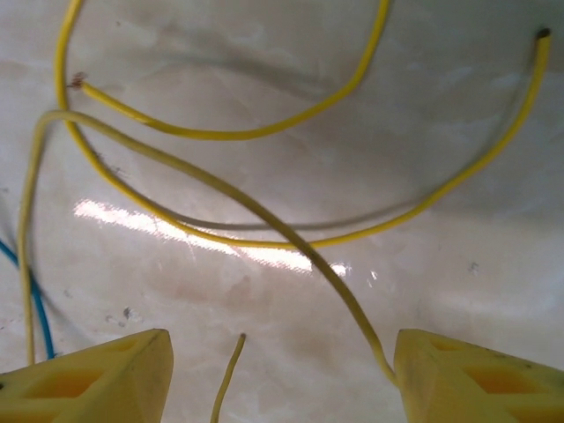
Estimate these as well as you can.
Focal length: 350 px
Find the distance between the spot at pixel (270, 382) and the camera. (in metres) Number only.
0.168
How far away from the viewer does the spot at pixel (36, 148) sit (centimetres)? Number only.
13.6
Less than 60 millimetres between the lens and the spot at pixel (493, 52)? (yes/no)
No.
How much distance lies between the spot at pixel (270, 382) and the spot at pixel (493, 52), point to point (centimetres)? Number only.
16.3
